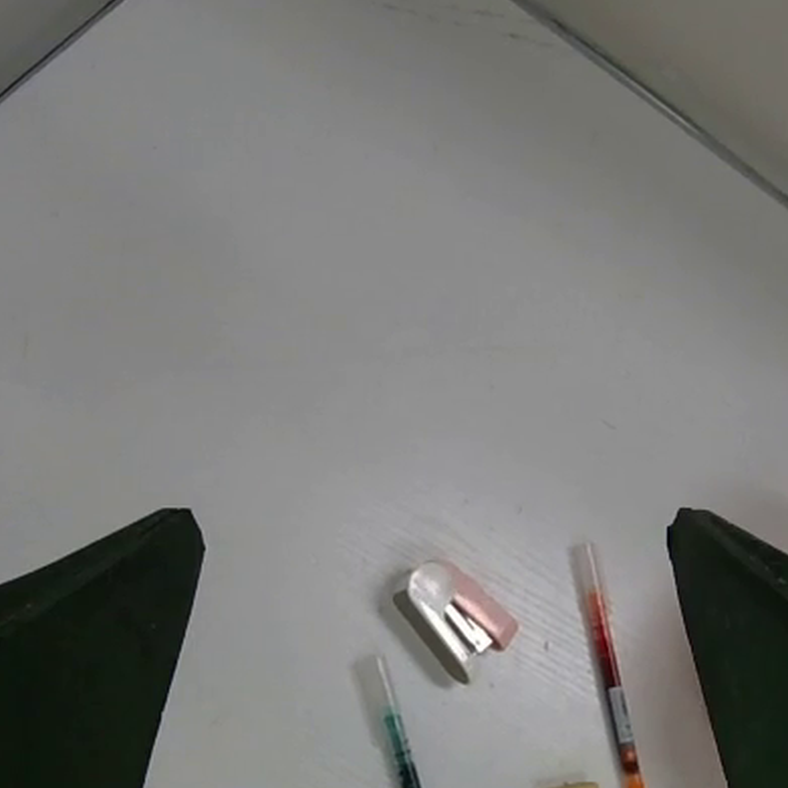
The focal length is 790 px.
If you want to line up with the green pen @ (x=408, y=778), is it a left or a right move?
Left
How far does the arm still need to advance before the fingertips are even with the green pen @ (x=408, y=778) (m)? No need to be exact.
0.03 m
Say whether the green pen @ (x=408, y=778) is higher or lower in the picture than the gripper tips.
Lower
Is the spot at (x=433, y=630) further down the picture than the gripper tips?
Yes
